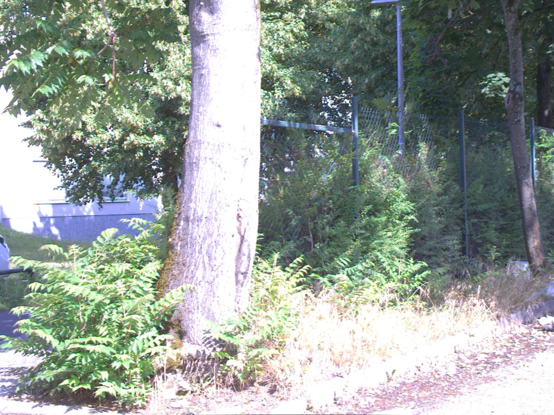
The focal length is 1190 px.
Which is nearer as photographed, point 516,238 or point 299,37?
point 516,238

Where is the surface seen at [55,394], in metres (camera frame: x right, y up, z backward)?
(-1.52, -1.27, -8.15)

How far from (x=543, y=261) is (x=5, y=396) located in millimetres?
7286

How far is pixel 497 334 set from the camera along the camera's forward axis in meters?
10.8

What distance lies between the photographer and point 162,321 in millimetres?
7821

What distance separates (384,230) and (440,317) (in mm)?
958

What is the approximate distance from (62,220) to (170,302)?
1293 inches

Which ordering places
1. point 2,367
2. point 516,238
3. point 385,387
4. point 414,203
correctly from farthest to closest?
point 516,238 → point 414,203 → point 2,367 → point 385,387

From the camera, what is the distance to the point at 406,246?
11.7m

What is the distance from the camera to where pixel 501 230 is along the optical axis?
14599 millimetres

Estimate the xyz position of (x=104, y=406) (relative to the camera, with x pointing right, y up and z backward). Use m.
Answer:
(-1.12, -1.29, -7.72)

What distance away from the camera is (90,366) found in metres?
7.93

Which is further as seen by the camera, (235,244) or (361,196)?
(361,196)

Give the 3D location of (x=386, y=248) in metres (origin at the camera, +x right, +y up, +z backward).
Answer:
(1.04, -0.39, -11.24)

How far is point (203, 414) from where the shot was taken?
24.1ft

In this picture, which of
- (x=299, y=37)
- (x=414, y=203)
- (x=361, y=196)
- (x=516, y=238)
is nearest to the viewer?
(x=361, y=196)

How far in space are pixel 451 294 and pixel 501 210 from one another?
9.59 ft

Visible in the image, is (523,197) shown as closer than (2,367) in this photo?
No

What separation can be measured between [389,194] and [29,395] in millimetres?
4764

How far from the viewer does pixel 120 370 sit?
7.75m

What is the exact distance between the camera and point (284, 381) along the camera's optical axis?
7.75 metres

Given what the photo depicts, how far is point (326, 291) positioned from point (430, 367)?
1008 mm

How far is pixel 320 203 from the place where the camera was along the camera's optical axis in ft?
34.8
